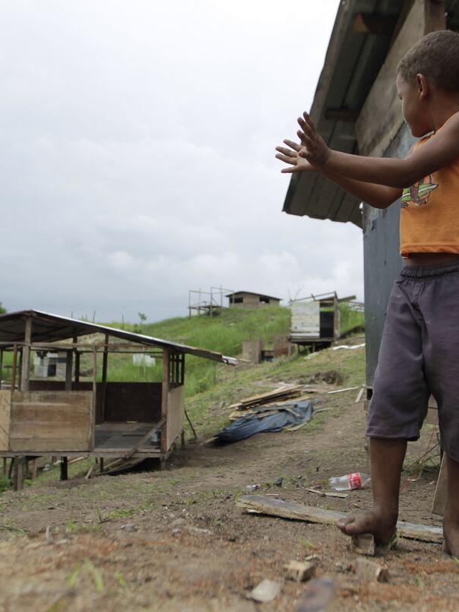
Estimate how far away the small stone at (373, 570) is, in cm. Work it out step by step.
Edge pixels: (354, 566), (389, 576)
Actual size: about 11.0 cm
Size in pixels = sqrt((389 - 354)^2 + (576 - 566)^2) = 36 px
Focal length: about 550 px
Distance = focal length * actual size / size in pixels = 550 * 11.0 / 36 = 168.1 cm
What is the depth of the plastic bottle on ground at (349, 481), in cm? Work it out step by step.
Edge pixels: (328, 485), (369, 479)
Actual size: about 35.2 cm
Size in pixels = sqrt((369 - 328)^2 + (485 - 479)^2) = 41 px
Distance = focal length * actual size / size in pixels = 550 * 35.2 / 41 = 472.2 cm
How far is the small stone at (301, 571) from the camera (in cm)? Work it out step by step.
Edge pixels: (284, 570), (315, 570)
Actual size: about 8.9 cm
Size in pixels = 315 - 284 = 31 px
Distance = focal length * actual size / size in pixels = 550 * 8.9 / 31 = 157.9 cm
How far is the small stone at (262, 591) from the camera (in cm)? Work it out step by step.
Edge pixels: (248, 593), (280, 593)
Actual size: about 8.2 cm
Size in pixels = 280 - 248 = 32 px
Distance = focal length * actual size / size in pixels = 550 * 8.2 / 32 = 140.9 cm
